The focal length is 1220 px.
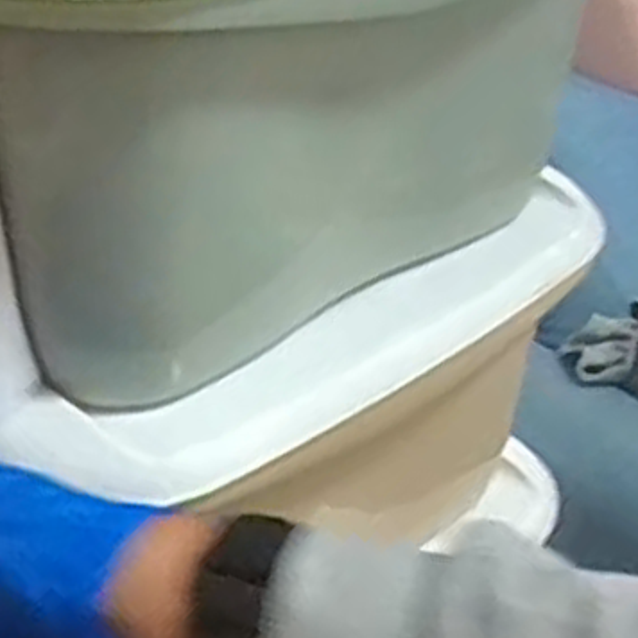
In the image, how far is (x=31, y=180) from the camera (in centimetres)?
39.5

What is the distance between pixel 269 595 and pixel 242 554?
0.014m

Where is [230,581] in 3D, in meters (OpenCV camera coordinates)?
(-0.023, 0.069, 0.331)

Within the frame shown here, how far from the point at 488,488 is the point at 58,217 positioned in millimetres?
370

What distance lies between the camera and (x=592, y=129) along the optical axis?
82.8cm

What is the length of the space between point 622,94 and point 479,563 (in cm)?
58.7

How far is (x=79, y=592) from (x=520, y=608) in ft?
0.379

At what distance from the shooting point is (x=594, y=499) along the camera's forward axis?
697 millimetres

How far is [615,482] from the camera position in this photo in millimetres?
694

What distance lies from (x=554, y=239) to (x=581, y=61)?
1.047 feet

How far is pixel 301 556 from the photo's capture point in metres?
0.342

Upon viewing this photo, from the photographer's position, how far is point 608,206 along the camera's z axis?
835 millimetres

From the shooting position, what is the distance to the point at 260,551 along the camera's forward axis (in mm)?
341

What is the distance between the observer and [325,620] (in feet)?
1.065

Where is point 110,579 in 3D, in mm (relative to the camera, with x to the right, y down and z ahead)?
(-55, 68, 331)

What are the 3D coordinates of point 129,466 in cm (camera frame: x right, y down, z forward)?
(-6.7, 5.2, 44.5)

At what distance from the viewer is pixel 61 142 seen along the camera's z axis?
0.389 meters
